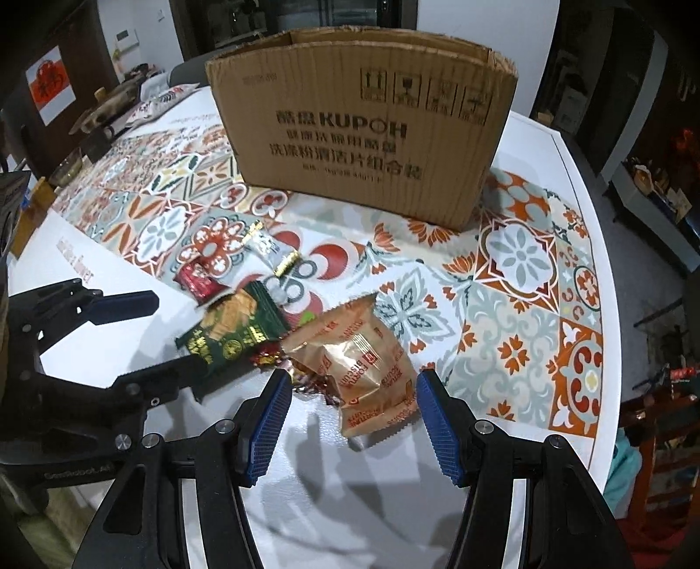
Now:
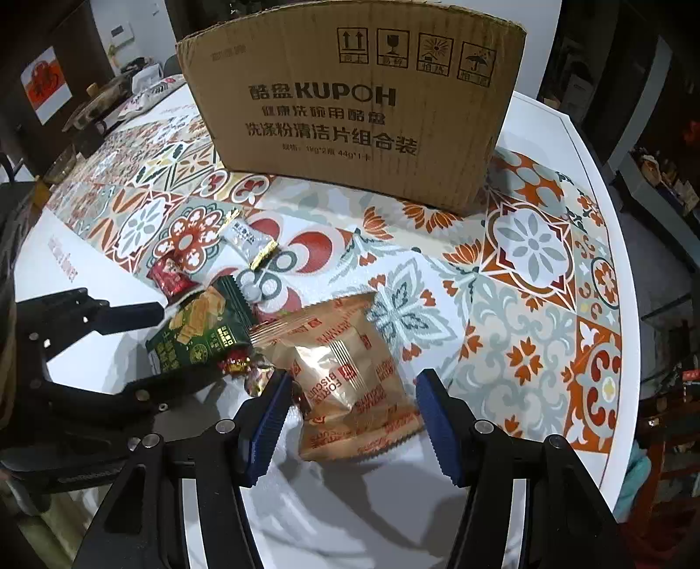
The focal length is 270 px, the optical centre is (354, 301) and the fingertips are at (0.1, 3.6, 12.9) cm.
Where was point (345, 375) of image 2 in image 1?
[369, 360]
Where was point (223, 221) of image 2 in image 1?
[246, 231]
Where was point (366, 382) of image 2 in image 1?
[386, 363]
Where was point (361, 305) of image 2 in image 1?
[367, 304]
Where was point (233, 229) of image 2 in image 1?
[258, 239]
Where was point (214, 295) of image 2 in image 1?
[245, 297]
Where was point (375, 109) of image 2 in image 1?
[388, 140]
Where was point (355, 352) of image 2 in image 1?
[373, 341]
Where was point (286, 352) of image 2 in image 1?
[315, 350]
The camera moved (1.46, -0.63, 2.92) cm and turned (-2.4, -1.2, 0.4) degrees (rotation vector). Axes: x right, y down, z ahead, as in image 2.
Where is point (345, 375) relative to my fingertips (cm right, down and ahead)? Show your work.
Same point in image 1: (369, 360)
Lens distortion: small
With the camera's turn undone = (369, 360) rotated by (2.4, 1.2, -0.4) degrees = (375, 348)
Shift in x = 375 - 345 = 30 px
Pixels from centre = 375 - 354 = 21 px
Depth = (focal length * move right - pixels from centre * move ahead) / shift = (270 * 1.46 - 21 * 2.92) / 30 = (394.2 - 61.32) / 30 = 332.88 / 30 = 11.1 cm
Right of the camera = (x - centre x) * depth / focal length = (345 - 354) * 11.1 / 270 = -0.4 cm
Down from the camera = (y - centre y) * depth / focal length = (375 - 301) * 11.1 / 270 = 3.0 cm
From the fingertips = (right, down, depth) - fingertips = (-0.4, 3.0, 11.1) - (0.1, 3.6, 12.9) = (-0.5, -0.6, -1.8) cm
Between the fingers? yes
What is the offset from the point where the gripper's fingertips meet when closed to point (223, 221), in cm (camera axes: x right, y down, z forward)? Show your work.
Same point in image 1: (246, 231)
Lens distortion: too large to triangulate
Depth: about 20.2 cm
Right of the camera: about -11.1 cm
Down from the camera: about -6.8 cm
From the fingertips = (right, down, depth) - fingertips = (-11.1, -6.8, 20.2) - (0.1, 3.6, 12.9) = (-11.2, -10.4, 7.3) cm
Between the fingers? no
